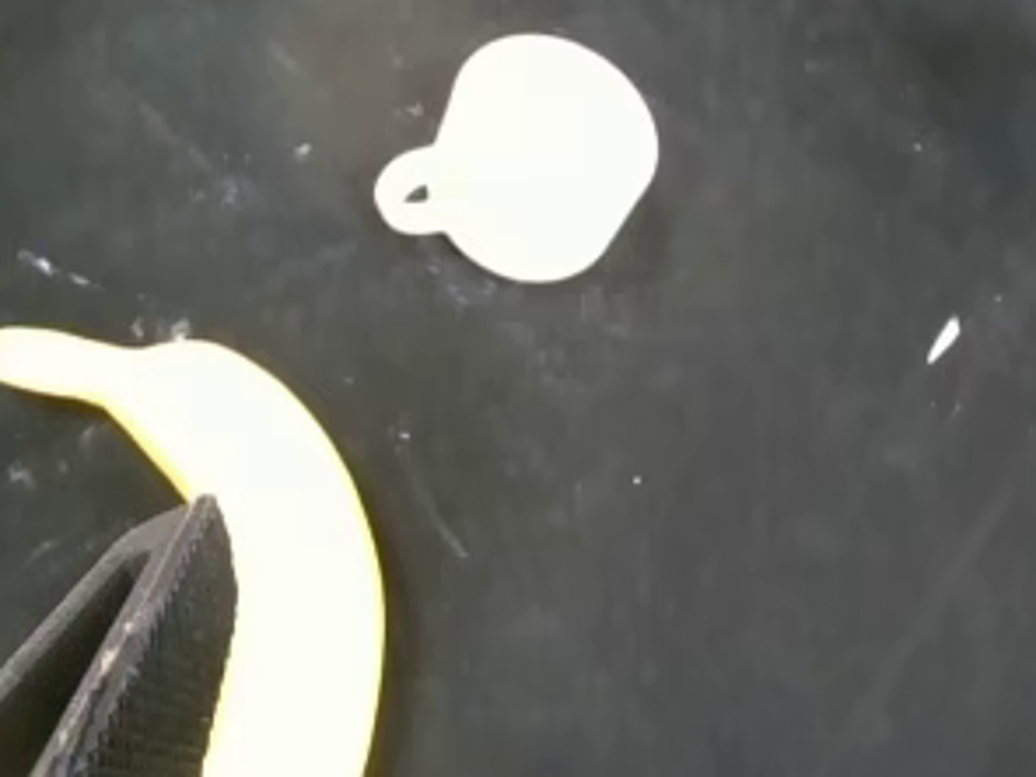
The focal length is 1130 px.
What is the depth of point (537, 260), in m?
0.313
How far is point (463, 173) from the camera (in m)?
0.284
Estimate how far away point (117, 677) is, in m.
0.088
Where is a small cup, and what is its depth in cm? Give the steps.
Pixel: (530, 176)
Opposite edges: (464, 251), (607, 61)
Size in pixels = √((607 - 464)² + (251 - 61)²) = 238 px
Physical size ≈ 6.4 cm
Distance from the camera = focal length × physical size / size in pixels = 1130 × 6.4 / 238 = 30.4 cm
